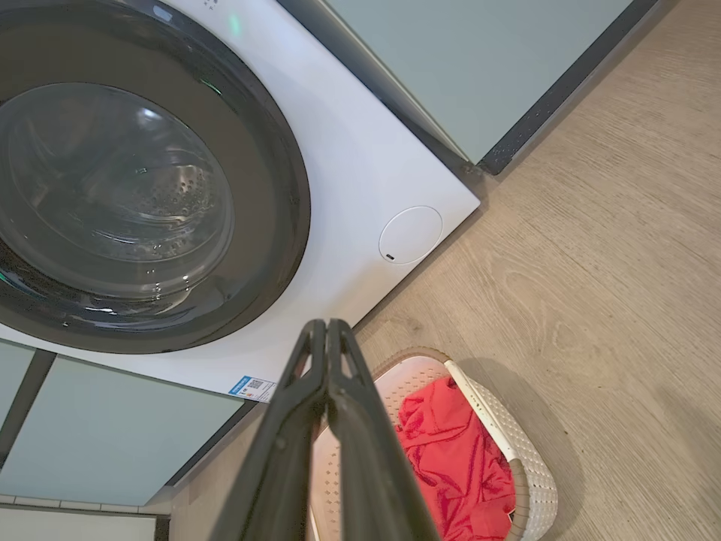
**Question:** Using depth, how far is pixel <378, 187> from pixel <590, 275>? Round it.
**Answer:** Roughly 30 cm

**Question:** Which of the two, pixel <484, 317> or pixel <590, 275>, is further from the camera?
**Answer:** Pixel <484, 317>

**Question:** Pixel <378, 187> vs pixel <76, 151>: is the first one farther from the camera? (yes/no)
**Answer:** Yes

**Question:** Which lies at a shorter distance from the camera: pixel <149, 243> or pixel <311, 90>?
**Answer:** Pixel <311, 90>

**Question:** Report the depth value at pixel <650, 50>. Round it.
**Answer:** Roughly 57 cm

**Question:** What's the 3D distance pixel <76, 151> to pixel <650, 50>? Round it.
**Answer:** Roughly 81 cm

